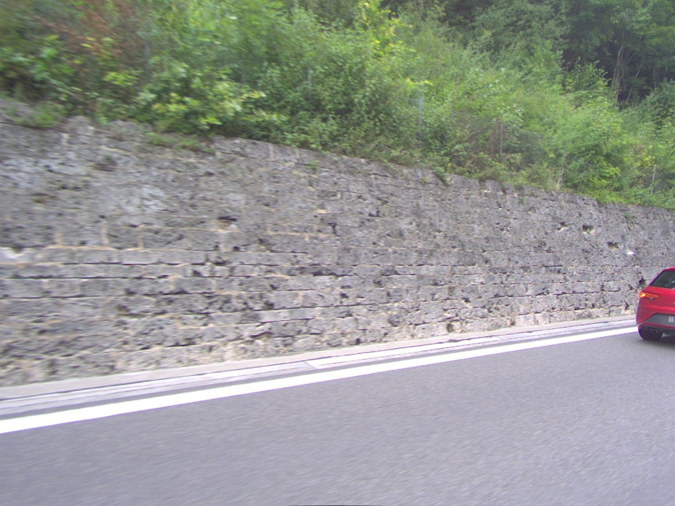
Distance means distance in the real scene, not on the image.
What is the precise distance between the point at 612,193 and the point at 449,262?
7.45m

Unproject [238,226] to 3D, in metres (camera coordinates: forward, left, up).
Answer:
(5.99, 1.42, 0.37)

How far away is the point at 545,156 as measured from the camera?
1133 centimetres

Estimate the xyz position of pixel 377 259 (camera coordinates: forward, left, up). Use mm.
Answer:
(7225, -702, -114)

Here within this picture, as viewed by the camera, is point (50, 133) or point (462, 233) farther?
point (462, 233)

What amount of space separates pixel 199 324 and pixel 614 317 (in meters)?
6.50

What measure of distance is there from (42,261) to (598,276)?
11821mm

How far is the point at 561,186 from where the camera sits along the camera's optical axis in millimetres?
11144

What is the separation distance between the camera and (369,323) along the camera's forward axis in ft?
22.0

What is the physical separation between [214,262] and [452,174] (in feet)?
17.7

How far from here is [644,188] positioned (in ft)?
46.2

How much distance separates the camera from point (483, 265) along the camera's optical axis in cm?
856

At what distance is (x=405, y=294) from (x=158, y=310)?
13.2 ft

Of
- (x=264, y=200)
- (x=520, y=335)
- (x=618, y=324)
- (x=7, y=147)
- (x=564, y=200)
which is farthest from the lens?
(x=564, y=200)

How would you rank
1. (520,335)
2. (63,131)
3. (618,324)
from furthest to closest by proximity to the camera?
(520,335), (618,324), (63,131)

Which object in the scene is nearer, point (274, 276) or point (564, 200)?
point (274, 276)

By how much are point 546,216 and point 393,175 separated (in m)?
4.74

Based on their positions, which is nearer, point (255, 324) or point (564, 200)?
point (255, 324)

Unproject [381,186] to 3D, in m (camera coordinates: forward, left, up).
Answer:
(7.63, -0.81, 1.18)

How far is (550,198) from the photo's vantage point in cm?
1056

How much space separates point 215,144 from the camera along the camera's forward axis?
20.0 ft

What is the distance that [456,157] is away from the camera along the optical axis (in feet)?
30.4

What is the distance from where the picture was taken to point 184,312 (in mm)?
5341
